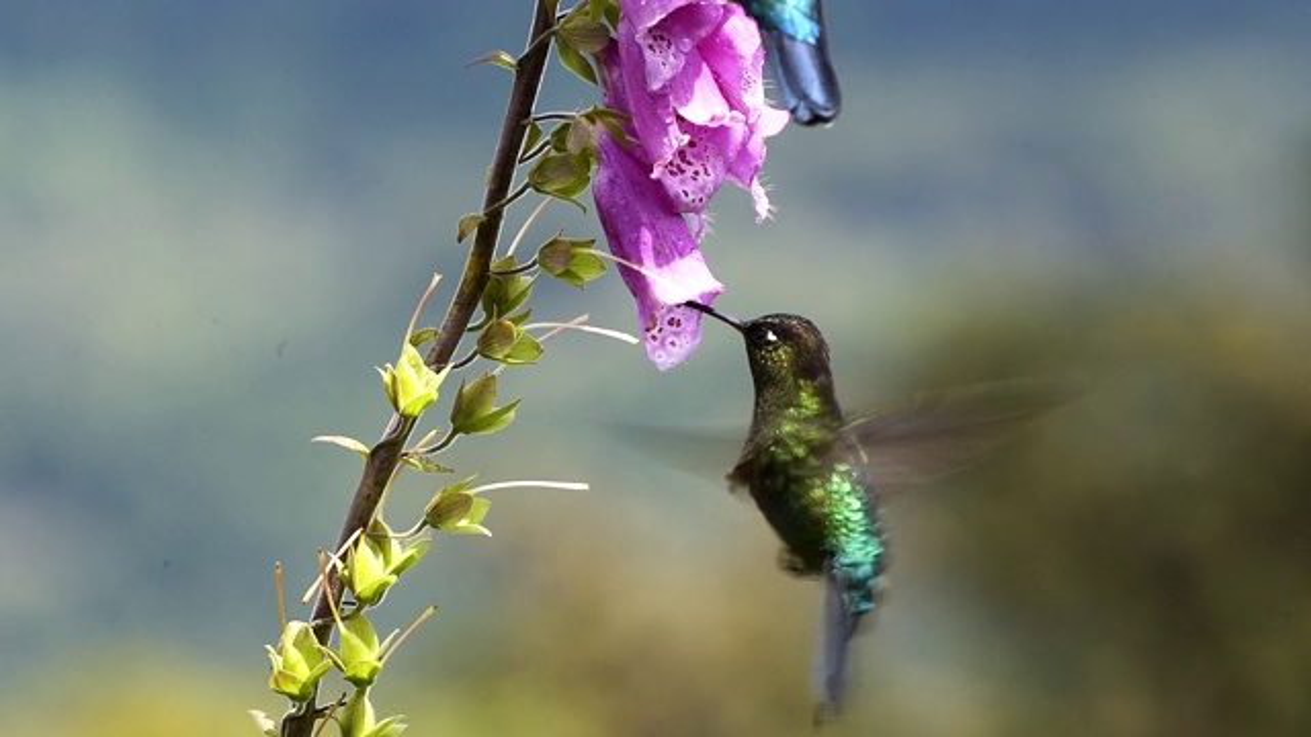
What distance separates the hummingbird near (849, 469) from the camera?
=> 59.5 cm
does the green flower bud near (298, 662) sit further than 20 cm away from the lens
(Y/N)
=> Y
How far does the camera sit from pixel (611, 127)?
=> 52.1 cm
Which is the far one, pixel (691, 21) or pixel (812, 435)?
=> pixel (812, 435)
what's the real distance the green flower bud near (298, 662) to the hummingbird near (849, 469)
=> 15.3 cm
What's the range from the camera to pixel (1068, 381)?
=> 55.6 cm
